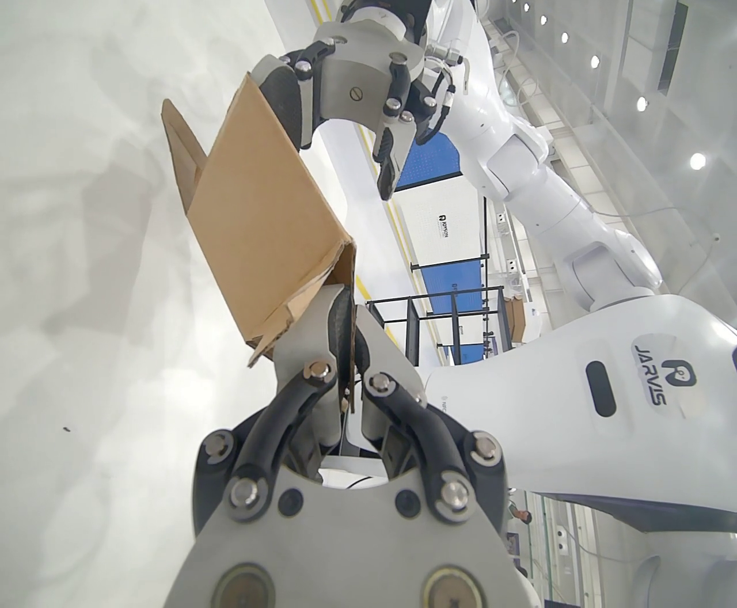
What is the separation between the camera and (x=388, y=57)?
15.8cm

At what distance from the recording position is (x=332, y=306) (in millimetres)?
116

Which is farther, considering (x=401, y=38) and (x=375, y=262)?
(x=375, y=262)

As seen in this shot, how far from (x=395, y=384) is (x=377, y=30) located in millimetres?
219

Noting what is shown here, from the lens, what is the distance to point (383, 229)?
10.339 feet

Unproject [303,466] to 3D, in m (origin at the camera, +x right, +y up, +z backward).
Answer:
(-0.014, -0.046, -0.080)

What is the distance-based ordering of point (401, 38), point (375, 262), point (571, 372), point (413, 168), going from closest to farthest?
point (401, 38) < point (571, 372) < point (375, 262) < point (413, 168)

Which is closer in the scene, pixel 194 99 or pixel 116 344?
pixel 116 344

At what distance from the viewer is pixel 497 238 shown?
434.7 cm

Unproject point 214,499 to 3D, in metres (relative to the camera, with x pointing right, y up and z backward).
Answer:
(-0.032, -0.044, -0.061)

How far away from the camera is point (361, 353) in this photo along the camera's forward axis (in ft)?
0.349

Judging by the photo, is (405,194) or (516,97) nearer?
(405,194)

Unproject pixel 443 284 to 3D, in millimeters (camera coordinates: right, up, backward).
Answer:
(1407, 382, -4233)

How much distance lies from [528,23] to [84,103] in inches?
295.78

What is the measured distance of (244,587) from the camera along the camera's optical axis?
0.045m

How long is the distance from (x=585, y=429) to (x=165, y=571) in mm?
459

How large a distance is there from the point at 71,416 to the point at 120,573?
12.2 centimetres

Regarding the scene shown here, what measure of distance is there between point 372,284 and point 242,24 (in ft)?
7.617

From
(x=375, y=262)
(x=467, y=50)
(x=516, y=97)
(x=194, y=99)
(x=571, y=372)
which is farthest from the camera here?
(x=516, y=97)

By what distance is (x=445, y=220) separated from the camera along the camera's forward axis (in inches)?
140.52

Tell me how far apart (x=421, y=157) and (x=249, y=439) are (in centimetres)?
348.1

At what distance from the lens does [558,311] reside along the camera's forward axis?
4101 mm

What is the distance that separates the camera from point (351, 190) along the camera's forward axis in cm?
241.3
